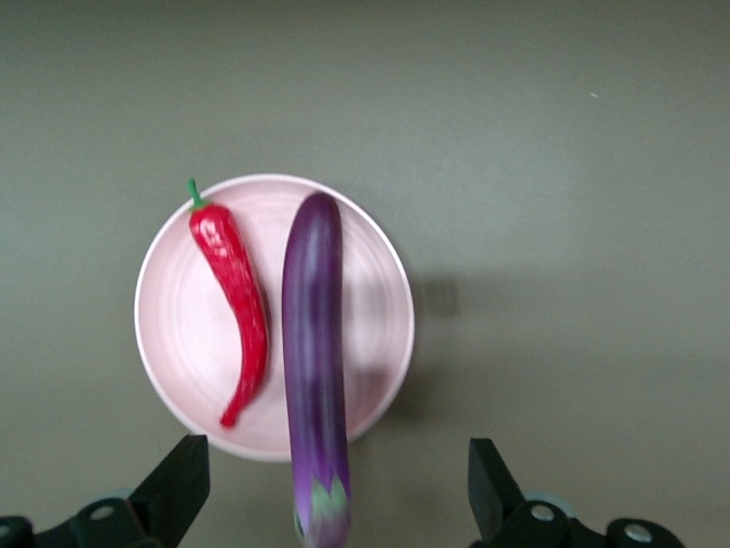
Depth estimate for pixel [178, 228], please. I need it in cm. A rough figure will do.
31
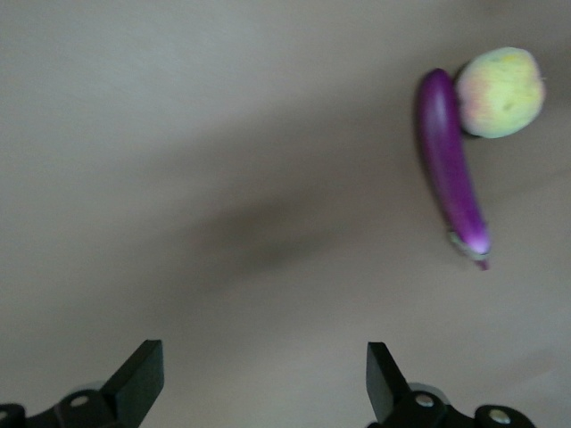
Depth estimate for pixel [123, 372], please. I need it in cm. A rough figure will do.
12
